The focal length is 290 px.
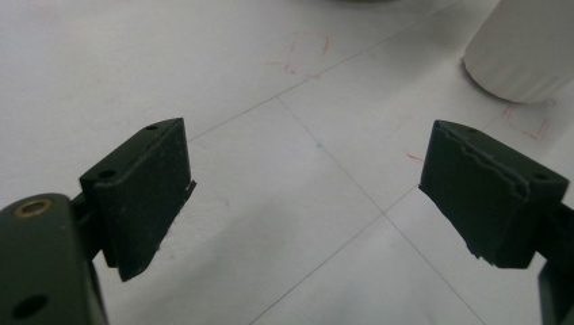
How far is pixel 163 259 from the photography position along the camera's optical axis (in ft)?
0.412

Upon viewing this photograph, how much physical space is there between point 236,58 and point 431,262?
0.531 ft

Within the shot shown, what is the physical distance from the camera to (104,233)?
0.223 feet

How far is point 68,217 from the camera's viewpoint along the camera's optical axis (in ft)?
0.200

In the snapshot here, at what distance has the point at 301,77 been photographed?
7.42 inches

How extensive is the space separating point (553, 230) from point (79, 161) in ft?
0.592

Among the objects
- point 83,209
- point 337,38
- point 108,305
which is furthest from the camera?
point 337,38

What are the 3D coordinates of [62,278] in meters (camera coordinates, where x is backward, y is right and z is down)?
(-0.048, -0.037, 0.019)

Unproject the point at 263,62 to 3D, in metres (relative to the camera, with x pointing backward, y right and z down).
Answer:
(-0.192, -0.015, -0.065)

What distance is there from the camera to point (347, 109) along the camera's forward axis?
0.589 ft

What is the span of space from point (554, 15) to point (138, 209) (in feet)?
0.668

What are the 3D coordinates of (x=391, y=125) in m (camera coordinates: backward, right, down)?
(-0.177, 0.064, -0.022)

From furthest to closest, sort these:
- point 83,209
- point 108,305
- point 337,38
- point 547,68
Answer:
point 337,38
point 547,68
point 108,305
point 83,209

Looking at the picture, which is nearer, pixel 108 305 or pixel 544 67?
pixel 108 305

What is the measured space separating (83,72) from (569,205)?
0.936ft

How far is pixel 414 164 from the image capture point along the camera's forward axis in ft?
0.536

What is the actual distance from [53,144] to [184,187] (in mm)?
101

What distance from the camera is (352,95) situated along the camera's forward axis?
0.608 feet

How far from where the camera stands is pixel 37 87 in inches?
6.44

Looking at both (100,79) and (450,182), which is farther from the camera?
(100,79)

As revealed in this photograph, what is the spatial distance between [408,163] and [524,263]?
0.096m

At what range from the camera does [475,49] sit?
0.189 m

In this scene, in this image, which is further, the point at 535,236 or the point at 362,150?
the point at 362,150
